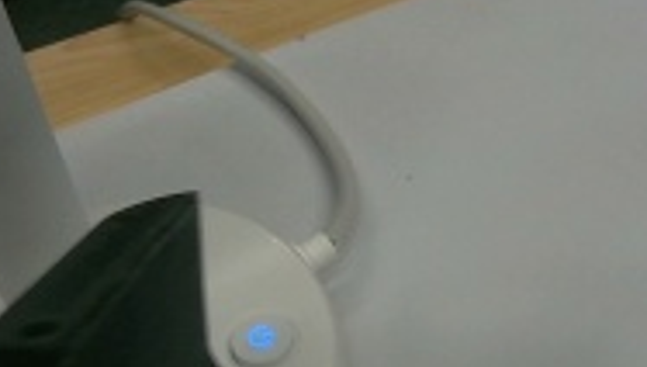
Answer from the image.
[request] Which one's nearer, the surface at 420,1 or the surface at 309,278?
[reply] the surface at 309,278
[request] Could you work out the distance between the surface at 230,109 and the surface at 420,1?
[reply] 11.3 centimetres
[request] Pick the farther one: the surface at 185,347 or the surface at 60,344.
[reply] the surface at 185,347
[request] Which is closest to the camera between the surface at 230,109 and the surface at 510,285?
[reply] the surface at 510,285
